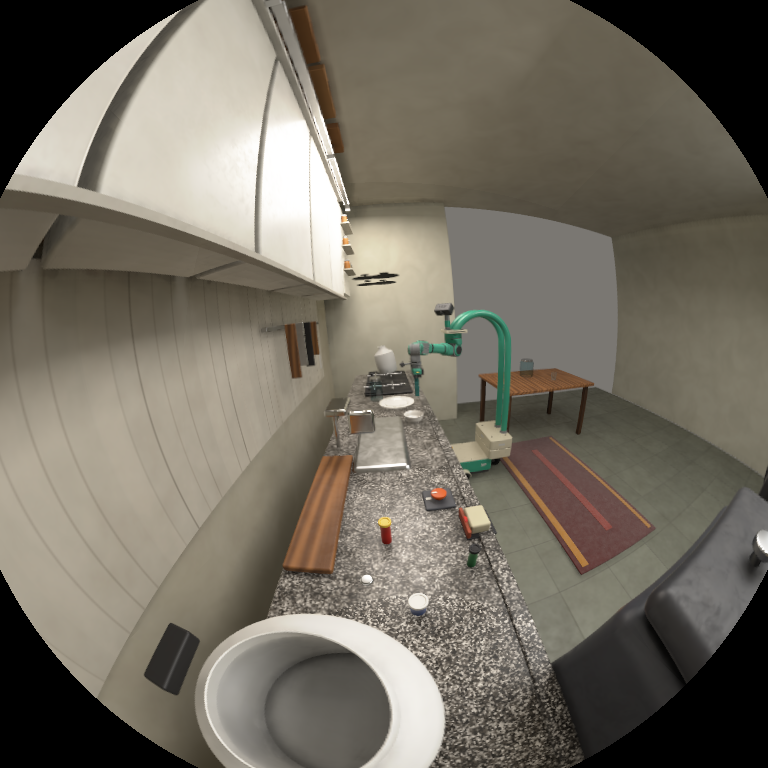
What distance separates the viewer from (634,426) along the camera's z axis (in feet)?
8.198

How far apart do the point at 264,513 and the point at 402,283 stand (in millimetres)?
3024

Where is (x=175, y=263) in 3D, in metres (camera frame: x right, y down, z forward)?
(-0.573, -0.331, 0.486)

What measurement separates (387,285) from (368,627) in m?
3.410

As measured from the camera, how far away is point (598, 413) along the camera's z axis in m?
3.148

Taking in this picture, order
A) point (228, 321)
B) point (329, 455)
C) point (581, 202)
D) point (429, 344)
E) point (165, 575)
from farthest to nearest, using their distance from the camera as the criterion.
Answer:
point (581, 202) > point (429, 344) > point (329, 455) > point (228, 321) > point (165, 575)

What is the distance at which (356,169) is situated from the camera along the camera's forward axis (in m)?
1.972

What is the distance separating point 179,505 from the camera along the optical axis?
0.596 meters

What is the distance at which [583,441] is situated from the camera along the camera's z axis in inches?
99.27

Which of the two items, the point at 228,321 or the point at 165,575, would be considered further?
the point at 228,321

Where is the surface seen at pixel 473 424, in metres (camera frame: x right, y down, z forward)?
(1.276, 0.577, 3.483)

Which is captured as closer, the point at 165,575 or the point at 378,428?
the point at 165,575

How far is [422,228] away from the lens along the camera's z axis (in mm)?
3021

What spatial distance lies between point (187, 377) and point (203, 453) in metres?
0.294

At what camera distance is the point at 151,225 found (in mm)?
237

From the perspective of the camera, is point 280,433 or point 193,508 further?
point 280,433

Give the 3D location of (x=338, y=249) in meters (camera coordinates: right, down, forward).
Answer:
(-0.454, -1.342, 2.298)

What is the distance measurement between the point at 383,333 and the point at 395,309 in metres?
0.361

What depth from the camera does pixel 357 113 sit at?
1113 millimetres

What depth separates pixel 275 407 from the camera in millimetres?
1535

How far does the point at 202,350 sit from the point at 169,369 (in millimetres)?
209

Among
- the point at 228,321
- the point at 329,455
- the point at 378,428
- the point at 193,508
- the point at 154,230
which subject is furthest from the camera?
the point at 378,428

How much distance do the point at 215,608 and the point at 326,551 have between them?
65.0 centimetres
